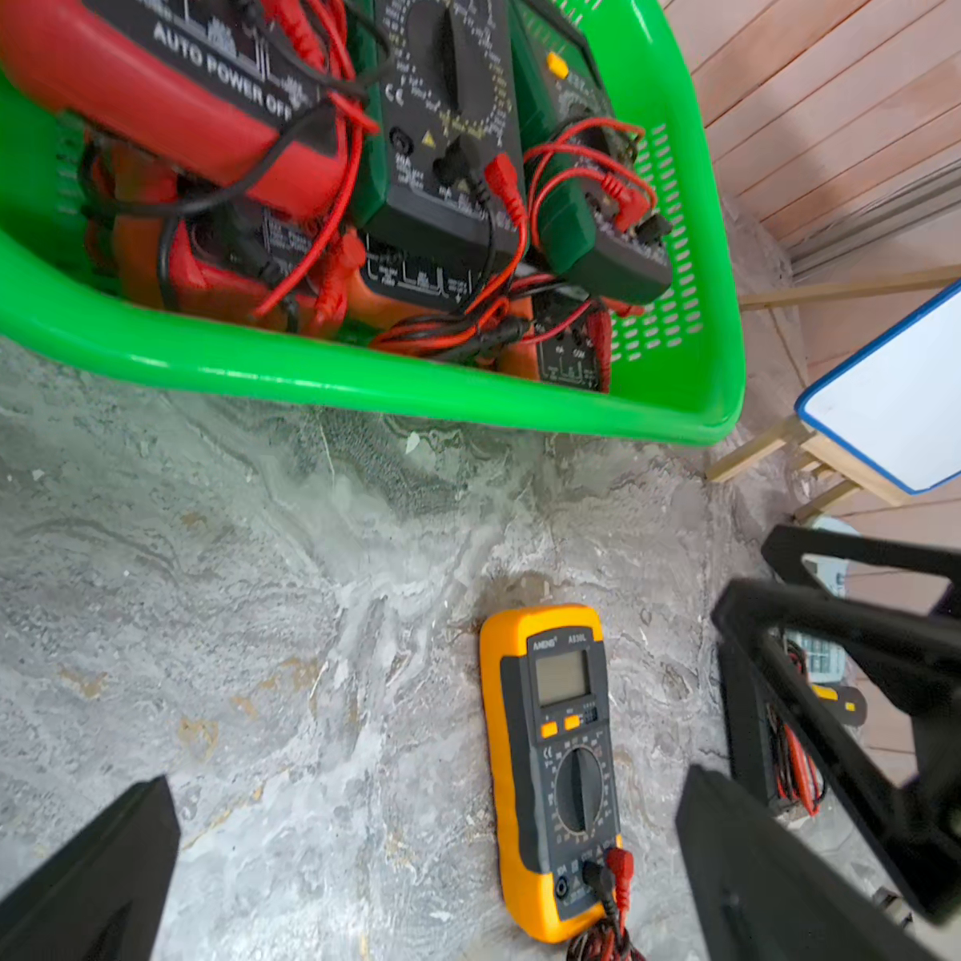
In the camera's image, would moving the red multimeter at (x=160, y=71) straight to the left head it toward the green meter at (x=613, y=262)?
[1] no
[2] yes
1
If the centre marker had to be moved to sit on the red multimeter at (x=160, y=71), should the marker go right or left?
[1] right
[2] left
2
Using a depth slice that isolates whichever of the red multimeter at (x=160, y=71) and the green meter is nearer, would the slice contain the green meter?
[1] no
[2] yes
1
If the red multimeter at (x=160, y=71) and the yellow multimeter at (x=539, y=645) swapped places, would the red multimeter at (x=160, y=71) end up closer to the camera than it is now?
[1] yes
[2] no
2
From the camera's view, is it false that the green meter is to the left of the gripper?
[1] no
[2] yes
2
